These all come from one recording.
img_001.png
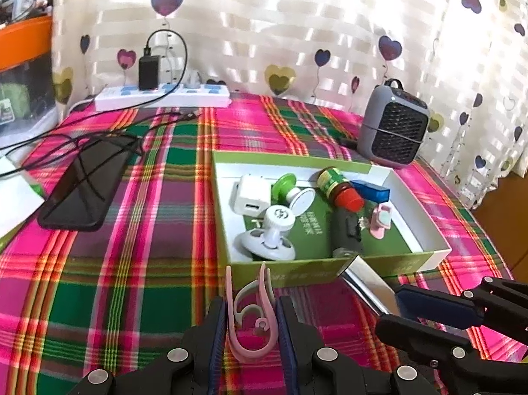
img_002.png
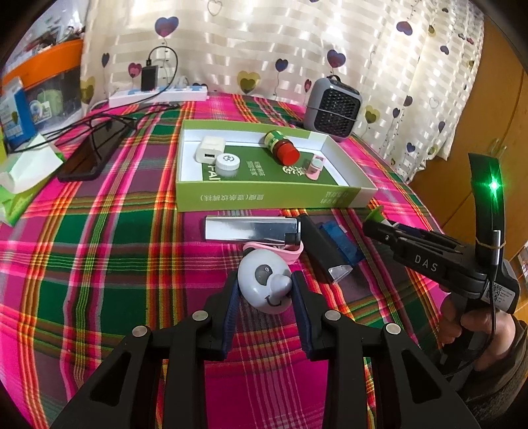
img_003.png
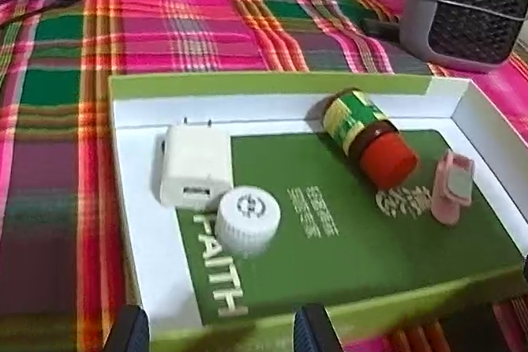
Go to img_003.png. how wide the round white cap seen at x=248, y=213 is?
2.6 centimetres.
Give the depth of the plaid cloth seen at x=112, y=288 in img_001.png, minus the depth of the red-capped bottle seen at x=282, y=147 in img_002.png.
-7.7 centimetres.
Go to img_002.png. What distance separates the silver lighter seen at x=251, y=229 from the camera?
15.7 centimetres.
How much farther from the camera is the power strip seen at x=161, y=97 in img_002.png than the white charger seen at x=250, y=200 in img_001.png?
12.7 centimetres.
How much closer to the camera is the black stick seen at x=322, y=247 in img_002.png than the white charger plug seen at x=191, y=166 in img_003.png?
6.1 centimetres.
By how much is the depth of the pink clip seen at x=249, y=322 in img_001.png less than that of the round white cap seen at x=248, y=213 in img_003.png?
8.4 centimetres.
